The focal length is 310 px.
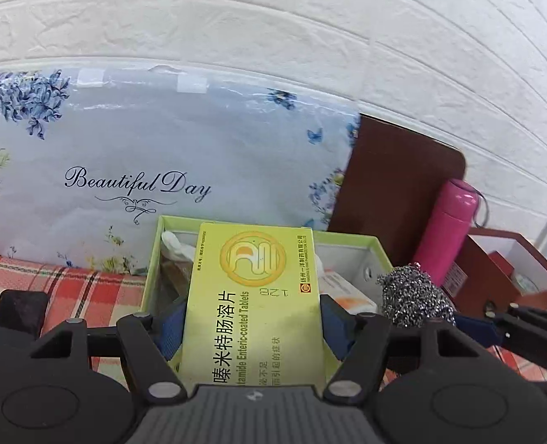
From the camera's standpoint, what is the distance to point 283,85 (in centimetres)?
30.9

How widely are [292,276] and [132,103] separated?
239 mm

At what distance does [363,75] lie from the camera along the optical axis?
319 millimetres

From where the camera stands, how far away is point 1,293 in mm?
257

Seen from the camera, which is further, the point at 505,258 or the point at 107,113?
the point at 505,258

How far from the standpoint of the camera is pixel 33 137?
251mm

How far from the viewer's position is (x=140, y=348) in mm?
75

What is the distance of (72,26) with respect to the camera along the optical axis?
0.721ft

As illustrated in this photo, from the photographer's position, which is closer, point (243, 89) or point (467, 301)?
point (243, 89)

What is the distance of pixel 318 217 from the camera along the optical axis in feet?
1.265

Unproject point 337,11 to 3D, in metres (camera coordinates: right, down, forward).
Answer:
(0.074, -0.230, 0.272)

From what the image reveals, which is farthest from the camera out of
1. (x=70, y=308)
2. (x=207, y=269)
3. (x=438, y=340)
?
(x=70, y=308)

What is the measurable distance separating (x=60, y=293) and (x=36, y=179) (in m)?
0.143

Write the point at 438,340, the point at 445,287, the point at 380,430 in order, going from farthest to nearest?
the point at 445,287 → the point at 438,340 → the point at 380,430

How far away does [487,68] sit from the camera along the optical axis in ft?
1.087

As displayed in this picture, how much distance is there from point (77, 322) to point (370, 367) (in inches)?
3.55

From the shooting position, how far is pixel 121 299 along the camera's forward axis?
1.074 feet

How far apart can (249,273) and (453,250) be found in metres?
0.370

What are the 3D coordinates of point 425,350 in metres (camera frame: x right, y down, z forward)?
(0.044, 0.036, 0.074)

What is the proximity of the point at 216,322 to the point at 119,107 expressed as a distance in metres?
0.247

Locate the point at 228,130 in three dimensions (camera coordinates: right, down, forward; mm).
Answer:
(-46, -95, 304)

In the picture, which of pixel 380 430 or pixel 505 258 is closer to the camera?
pixel 380 430

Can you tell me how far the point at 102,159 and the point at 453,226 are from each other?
17.78 inches
